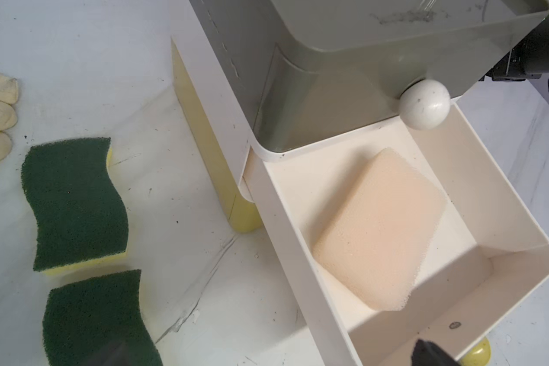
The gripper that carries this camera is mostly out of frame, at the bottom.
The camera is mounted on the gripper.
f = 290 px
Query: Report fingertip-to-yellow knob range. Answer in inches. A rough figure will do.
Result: 7
